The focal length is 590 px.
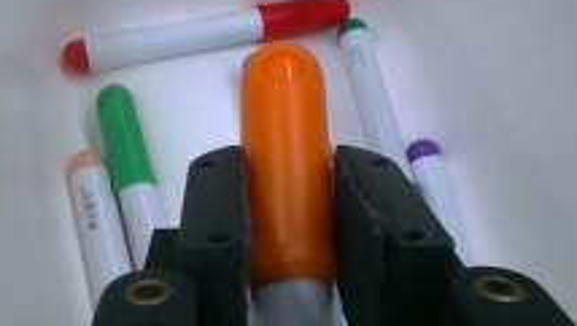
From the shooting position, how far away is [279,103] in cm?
11.7

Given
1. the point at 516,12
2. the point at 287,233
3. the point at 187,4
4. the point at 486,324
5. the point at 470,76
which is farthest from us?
the point at 187,4

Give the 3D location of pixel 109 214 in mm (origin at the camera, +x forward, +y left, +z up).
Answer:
(224, 70, -20)

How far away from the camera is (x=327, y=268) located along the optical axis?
98 millimetres

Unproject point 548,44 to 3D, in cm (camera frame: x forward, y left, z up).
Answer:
(20.6, -8.8, 4.0)

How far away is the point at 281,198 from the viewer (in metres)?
0.104

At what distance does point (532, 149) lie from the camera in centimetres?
22.4

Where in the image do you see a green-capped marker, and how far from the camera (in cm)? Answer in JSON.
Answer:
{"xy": [128, 141], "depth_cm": 23.3}

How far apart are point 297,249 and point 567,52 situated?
14.5cm

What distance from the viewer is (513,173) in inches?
9.24

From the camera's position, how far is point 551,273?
225mm

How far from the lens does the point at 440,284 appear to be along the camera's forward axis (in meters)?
0.076

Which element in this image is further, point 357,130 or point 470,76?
point 357,130

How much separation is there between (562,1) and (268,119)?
0.426 ft

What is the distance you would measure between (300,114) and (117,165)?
135 mm

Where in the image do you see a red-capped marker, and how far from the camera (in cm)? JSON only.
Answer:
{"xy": [208, 33], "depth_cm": 26.4}

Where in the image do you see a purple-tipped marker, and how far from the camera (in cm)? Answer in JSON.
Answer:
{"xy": [427, 160], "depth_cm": 25.7}

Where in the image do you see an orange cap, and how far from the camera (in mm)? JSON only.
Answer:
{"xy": [289, 168], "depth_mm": 107}

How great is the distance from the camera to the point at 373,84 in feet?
0.892

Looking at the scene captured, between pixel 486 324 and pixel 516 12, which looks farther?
pixel 516 12

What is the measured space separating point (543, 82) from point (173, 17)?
0.514 ft
